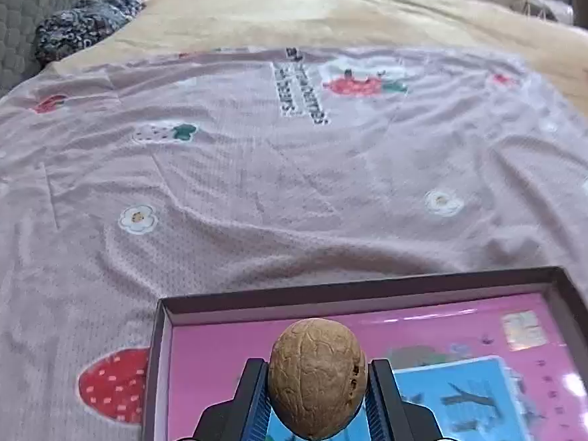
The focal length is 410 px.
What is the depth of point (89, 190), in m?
0.354
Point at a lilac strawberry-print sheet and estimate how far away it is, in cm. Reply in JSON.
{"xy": [261, 181], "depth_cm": 36.7}
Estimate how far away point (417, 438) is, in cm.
8.6
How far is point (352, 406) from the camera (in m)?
0.106
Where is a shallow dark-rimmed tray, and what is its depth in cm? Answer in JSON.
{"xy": [582, 314], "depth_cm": 26.5}
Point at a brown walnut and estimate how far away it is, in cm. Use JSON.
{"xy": [317, 387], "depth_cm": 10.1}
